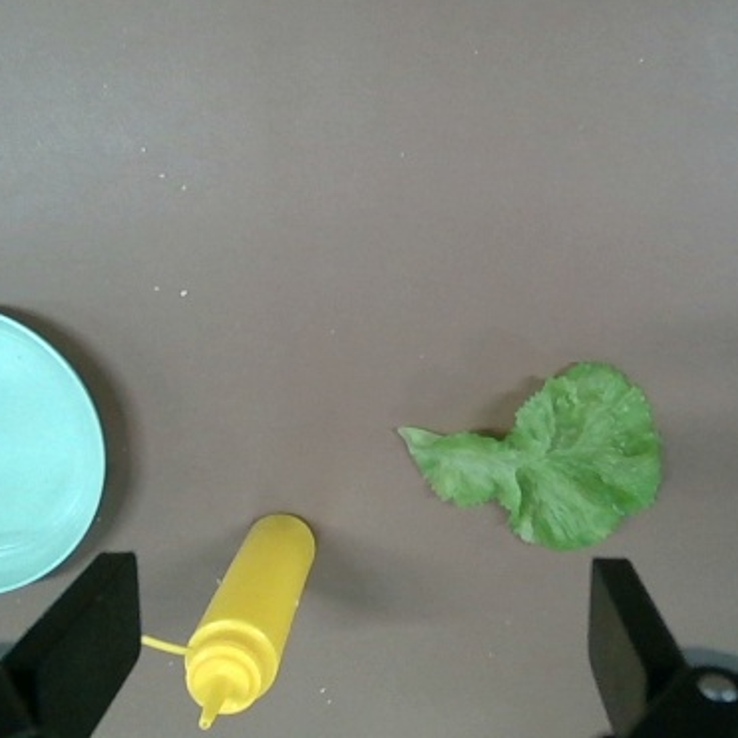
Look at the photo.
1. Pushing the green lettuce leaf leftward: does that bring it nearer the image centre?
Yes
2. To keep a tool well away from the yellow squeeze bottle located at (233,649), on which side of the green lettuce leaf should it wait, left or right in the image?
Right
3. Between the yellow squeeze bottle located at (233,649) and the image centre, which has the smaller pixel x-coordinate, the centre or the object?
The object
